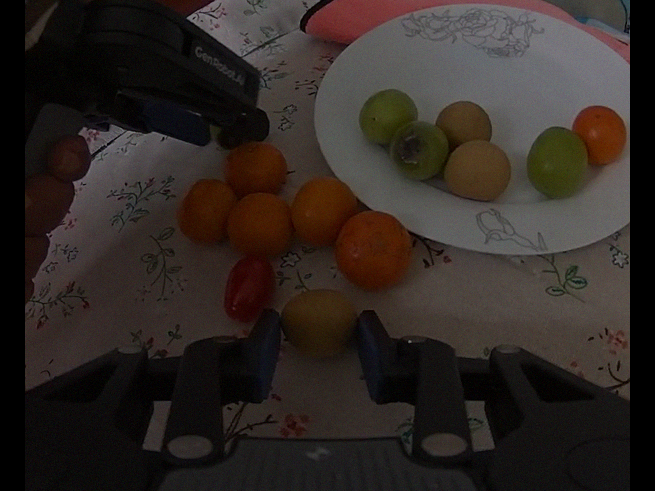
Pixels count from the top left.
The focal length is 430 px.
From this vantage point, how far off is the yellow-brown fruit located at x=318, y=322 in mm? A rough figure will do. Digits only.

138

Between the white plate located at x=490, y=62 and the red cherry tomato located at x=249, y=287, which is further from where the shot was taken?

white plate

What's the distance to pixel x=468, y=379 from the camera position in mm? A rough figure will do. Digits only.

89

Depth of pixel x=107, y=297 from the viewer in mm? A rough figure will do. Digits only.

210

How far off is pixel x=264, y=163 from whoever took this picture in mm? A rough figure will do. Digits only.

213

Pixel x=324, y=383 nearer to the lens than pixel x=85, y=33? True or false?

false

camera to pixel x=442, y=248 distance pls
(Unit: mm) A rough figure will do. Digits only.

187

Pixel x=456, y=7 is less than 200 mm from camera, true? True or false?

false

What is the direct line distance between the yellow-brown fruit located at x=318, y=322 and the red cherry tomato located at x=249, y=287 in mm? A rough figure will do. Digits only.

52

